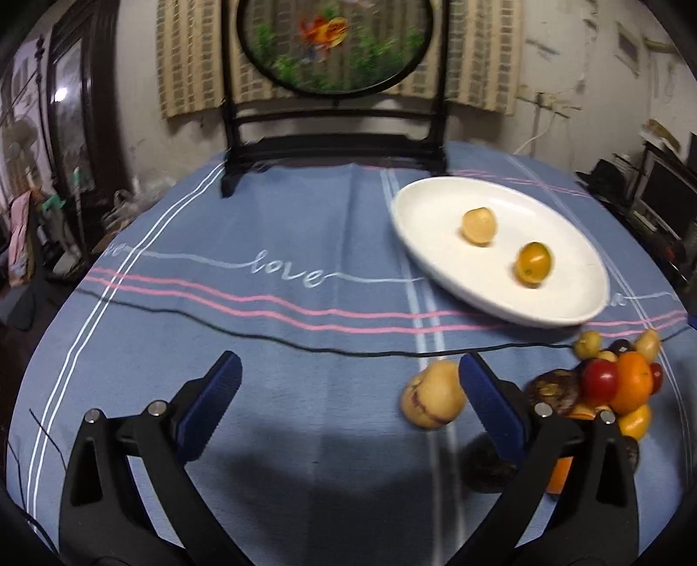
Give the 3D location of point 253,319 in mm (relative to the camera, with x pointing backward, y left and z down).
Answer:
(-189, 70, 32)

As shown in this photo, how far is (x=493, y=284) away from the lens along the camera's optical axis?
0.217m

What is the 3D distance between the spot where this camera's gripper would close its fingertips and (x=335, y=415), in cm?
4.9

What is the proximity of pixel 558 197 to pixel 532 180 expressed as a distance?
67mm

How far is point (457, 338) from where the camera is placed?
0.182 m

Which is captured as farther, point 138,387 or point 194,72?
point 194,72

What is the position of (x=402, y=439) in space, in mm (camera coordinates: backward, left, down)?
(-130, -31, 94)

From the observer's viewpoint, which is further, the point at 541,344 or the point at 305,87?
the point at 305,87

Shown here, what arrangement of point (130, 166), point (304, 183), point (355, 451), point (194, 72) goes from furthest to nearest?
point (130, 166) → point (194, 72) → point (304, 183) → point (355, 451)

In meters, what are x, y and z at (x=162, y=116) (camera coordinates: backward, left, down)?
(-0.810, 0.823, -0.708)

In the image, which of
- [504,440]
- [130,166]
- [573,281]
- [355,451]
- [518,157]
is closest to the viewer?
[504,440]

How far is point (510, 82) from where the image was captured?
2.148ft

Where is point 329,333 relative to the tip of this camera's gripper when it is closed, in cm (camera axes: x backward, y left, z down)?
(-5.4, 1.3, 0.6)

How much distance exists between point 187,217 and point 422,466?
14.28 inches

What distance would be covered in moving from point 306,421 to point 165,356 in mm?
115

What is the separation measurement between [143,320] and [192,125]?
1.163 metres

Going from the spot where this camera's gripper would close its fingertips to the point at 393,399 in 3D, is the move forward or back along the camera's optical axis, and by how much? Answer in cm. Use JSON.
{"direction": "forward", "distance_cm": 1.9}

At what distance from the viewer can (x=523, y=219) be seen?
0.299 m

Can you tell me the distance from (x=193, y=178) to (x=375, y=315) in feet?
1.370

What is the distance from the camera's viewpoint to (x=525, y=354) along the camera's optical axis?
169 millimetres

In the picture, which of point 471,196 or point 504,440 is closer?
point 504,440

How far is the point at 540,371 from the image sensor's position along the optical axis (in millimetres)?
157

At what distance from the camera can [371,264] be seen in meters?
0.241

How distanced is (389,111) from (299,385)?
40.1cm

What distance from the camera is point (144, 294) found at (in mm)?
198

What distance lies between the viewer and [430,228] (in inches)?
11.00

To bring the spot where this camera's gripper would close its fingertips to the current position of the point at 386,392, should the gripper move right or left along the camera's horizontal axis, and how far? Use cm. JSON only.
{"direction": "right", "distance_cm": 2.4}
